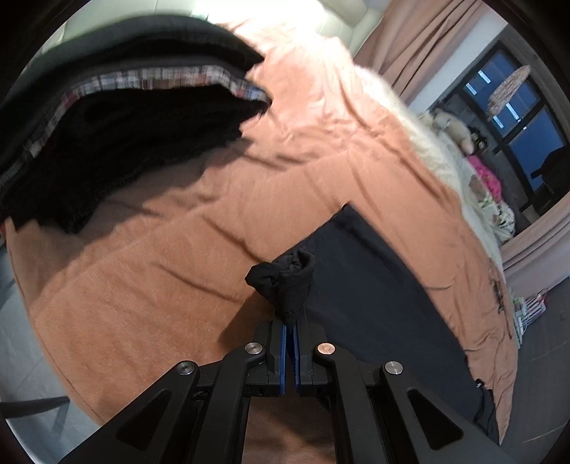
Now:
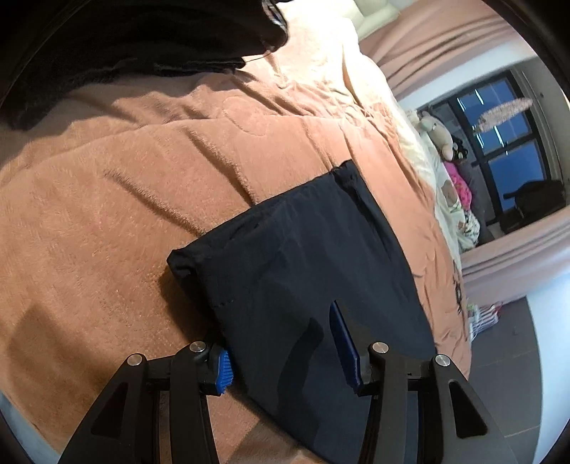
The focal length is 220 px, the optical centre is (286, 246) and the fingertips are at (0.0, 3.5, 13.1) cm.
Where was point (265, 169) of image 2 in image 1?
[273, 233]
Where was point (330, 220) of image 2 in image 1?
[332, 264]
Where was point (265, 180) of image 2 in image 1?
[274, 243]
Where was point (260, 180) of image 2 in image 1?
[269, 245]
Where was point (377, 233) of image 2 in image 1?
[383, 264]
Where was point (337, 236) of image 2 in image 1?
[340, 277]
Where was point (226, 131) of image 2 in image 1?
[236, 208]
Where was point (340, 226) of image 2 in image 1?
[342, 267]
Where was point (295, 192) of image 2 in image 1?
[300, 246]
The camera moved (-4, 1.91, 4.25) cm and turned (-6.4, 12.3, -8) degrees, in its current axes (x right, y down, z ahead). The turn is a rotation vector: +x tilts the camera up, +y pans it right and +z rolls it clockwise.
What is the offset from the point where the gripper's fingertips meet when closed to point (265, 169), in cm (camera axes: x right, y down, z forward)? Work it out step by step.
Same point in image 1: (273, 233)
Lens distortion: small
Corrected for the turn = (273, 233) rotated by (6.4, -12.3, 8) degrees = (228, 202)
Disparity in x = 228 - 265 = -37 px
Pixels from centre = 228 - 286 = -58 px
Depth = (focal length × move right - pixels from centre × move ahead) / disparity = (220 × (-4) - (-58) × 4.25) / (-37) = (-880 - (-246.5)) / (-37) = -633.5 / (-37) = 17.1 cm
Right of the camera ≈ -1.7 cm
Down from the camera ≈ -6.3 cm
From the fingertips = (right, down, depth) - fingertips = (-1.7, -6.3, 17.1) - (0.0, 3.5, 13.1) = (-1.7, -9.8, 4.0) cm
Between the fingers? no
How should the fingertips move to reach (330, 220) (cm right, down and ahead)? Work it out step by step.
Same point in image 1: (332, 264)
Lens distortion: small
Corrected for the turn = (332, 264) rotated by (6.4, -12.3, 8) degrees = (283, 242)
Disparity in x = 283 - 330 = -47 px
Pixels from centre = 283 - 286 = -3 px
Depth = (focal length × move right - pixels from centre × move ahead) / disparity = (220 × (-4) - (-3) × 4.25) / (-47) = (-880 - (-12.75)) / (-47) = -867.25 / (-47) = 18.5 cm
Right of the camera = (x - centre x) × depth / focal length = (330 - 286) × 18.5 / 220 = 3.7 cm
Down from the camera = (y - centre y) × depth / focal length = (220 - 246) × 18.5 / 220 = -2.2 cm
From the fingertips = (right, down, depth) - fingertips = (3.7, -2.2, 18.5) - (0.0, 3.5, 13.1) = (3.7, -5.7, 5.4) cm
Between the fingers? no
